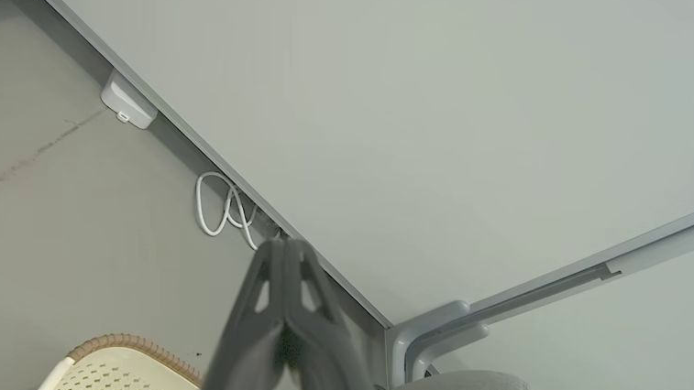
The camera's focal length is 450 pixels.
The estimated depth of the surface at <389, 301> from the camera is 0.94 m.
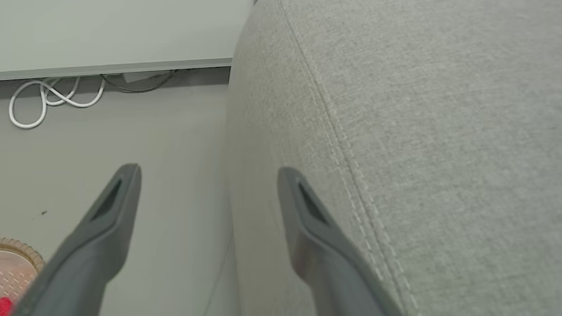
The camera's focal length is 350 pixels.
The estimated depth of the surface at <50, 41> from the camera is 0.57 m.
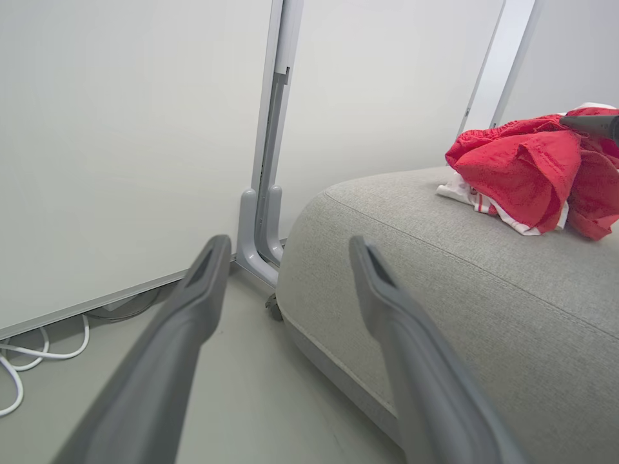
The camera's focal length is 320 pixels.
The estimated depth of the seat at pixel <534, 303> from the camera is 0.29 m.
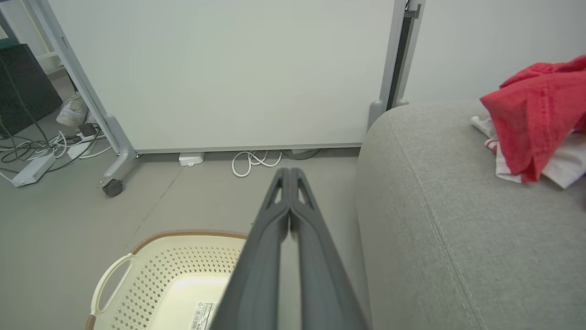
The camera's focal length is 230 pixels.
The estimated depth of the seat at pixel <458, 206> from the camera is 0.24 m.
